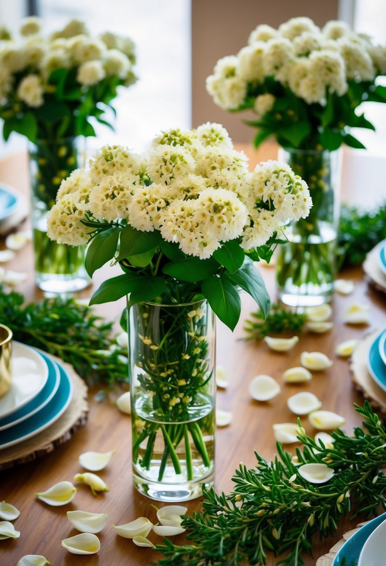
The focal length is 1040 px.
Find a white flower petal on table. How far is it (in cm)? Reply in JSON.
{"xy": [58, 494], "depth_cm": 133.9}
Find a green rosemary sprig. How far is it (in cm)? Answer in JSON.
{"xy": [274, 322], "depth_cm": 177.5}
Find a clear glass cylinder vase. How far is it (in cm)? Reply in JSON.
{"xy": [172, 398], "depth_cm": 126.8}
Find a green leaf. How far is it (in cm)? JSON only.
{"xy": [252, 285], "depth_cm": 122.6}
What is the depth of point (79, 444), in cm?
145.4
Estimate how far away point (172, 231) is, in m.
1.14
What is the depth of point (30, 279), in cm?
198.7
